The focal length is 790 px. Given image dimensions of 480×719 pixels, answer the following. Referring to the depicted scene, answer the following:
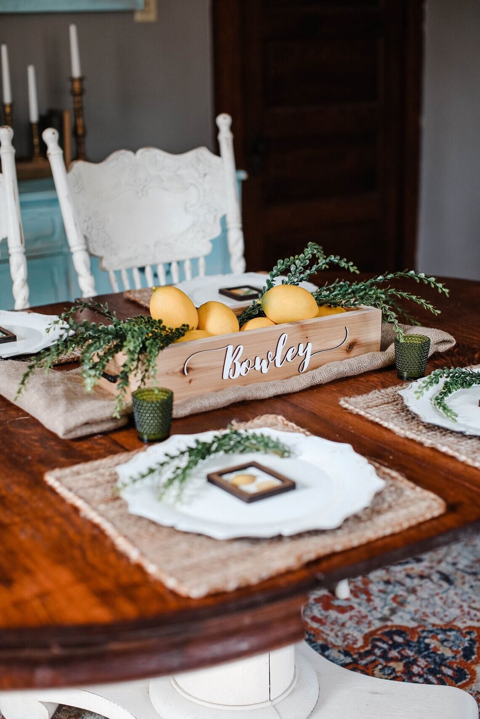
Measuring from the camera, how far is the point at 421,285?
74.4 inches

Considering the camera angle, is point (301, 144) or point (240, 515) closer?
point (240, 515)

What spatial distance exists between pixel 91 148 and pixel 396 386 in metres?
2.40

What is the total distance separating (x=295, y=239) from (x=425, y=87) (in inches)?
41.1

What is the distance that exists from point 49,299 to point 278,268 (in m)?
1.61

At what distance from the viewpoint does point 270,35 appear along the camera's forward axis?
346 cm

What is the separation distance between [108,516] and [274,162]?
3018 millimetres

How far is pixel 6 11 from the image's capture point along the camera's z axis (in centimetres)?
291

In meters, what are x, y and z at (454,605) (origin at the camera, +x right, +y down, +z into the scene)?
(0.52, 0.59, 1.92)

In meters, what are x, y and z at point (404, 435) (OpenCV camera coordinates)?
(0.22, 0.10, 1.05)

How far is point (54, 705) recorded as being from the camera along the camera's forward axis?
156cm

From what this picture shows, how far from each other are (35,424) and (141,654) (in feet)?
1.69

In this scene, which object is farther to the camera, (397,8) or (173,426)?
(397,8)

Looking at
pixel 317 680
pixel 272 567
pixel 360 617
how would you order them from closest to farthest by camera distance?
1. pixel 272 567
2. pixel 317 680
3. pixel 360 617

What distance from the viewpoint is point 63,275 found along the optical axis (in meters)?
2.75

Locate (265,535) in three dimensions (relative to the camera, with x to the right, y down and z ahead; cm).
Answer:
(3, 17, 77)

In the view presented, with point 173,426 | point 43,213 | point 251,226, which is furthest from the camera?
point 251,226

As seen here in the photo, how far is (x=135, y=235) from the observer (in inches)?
81.9

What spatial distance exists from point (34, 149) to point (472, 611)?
219 centimetres

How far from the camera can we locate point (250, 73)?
11.3 feet

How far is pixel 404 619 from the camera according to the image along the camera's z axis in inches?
73.6

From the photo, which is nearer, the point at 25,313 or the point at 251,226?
the point at 25,313

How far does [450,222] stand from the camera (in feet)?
13.5
